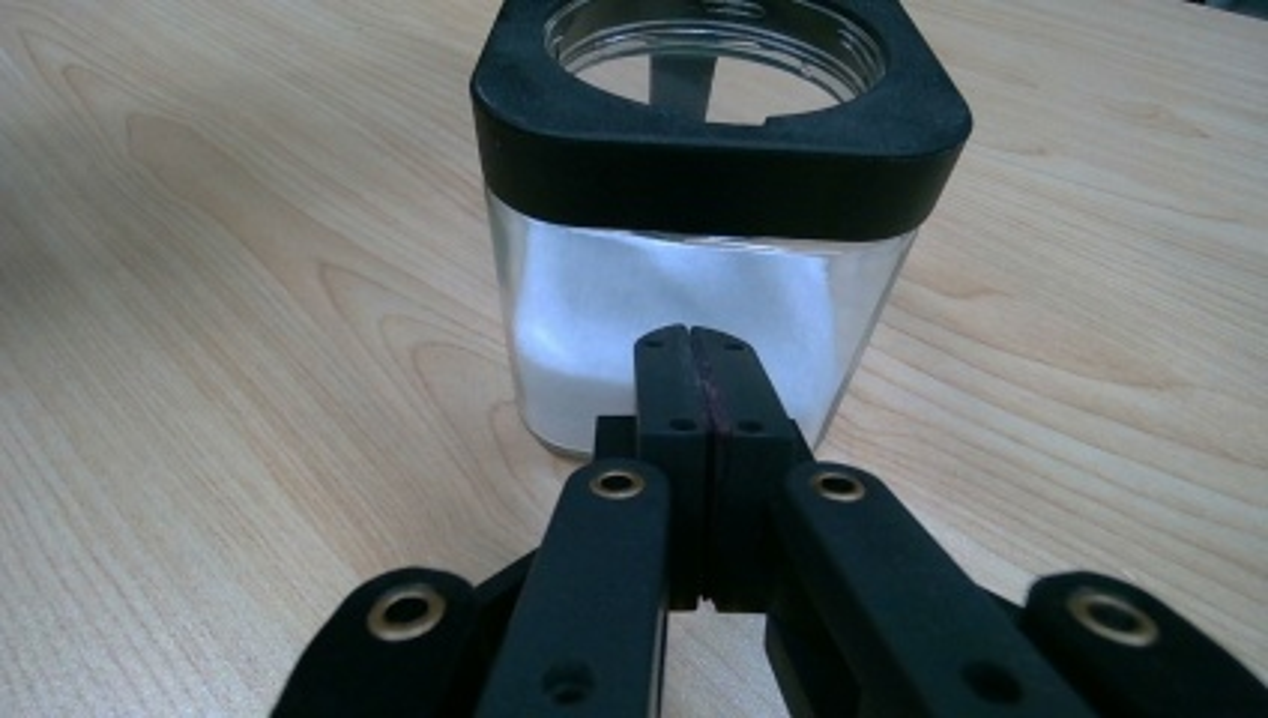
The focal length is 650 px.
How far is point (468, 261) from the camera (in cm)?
19.2
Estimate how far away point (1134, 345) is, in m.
0.18
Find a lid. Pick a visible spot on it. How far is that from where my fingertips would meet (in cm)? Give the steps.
Where the fingertips would meet: pixel (684, 397), depth ≈ 11.2 cm
Lid: pixel (608, 160), depth ≈ 8.7 cm
Forward = object depth − fingertip depth = 8.7 − 11.2 = -2.5 cm
Right of the fingertips ≈ -1.2 cm
Down from the fingertips ≈ -3.3 cm
Straight-line distance = √(forward² + right² + down²) = √((-2.5)² + (-1.2)² + (-3.3)²) = 4.3 cm
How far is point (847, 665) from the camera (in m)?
0.06
